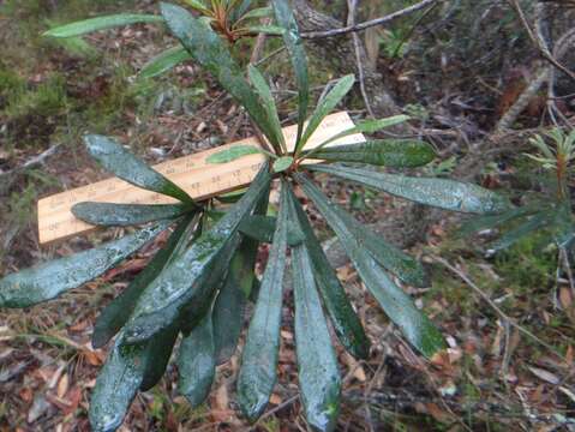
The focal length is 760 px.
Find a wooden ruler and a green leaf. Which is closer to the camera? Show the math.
Wooden ruler: pixel (178, 174), depth ~ 45.1 cm
Green leaf: pixel (264, 329), depth ~ 35.3 cm
Comparison: 35.3 < 45.1
Closer to the camera: green leaf
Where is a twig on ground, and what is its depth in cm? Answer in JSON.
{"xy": [492, 304], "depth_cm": 55.8}
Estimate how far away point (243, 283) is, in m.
0.395
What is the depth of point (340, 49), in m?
0.575
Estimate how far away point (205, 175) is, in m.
0.443
